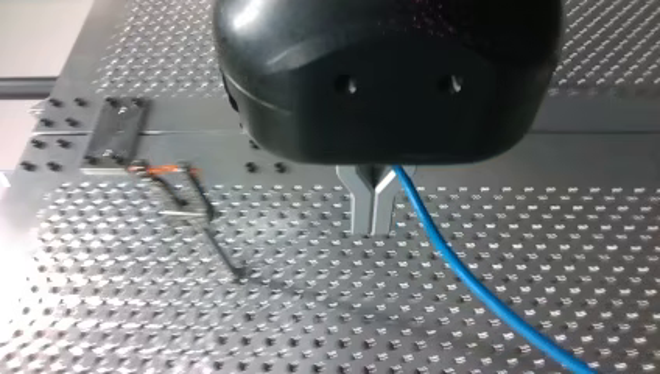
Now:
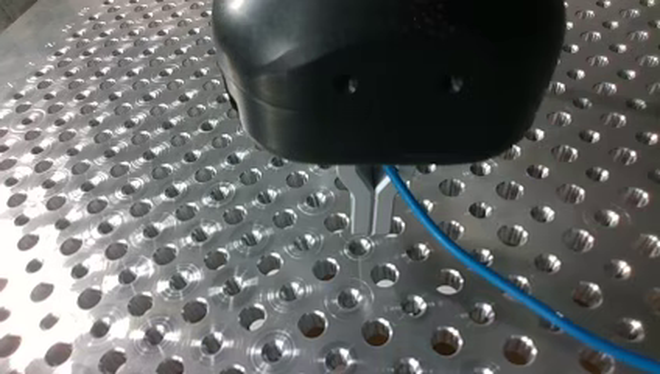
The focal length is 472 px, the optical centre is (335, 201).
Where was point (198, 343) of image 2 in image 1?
out of view
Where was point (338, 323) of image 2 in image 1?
out of view
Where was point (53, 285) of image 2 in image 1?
out of view
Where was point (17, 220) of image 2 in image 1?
out of view
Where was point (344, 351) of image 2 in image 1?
out of view
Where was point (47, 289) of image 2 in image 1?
out of view
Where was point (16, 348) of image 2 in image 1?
out of view
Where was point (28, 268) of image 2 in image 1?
out of view
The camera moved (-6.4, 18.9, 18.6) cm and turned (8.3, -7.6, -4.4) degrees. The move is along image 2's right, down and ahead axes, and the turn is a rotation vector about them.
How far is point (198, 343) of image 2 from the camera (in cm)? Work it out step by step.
Same point in image 1: out of view, so can't triangulate
Depth: about 15.0 cm
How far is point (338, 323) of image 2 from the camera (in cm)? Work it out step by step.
Same point in image 1: out of view, so can't triangulate
Depth: about 14.8 cm
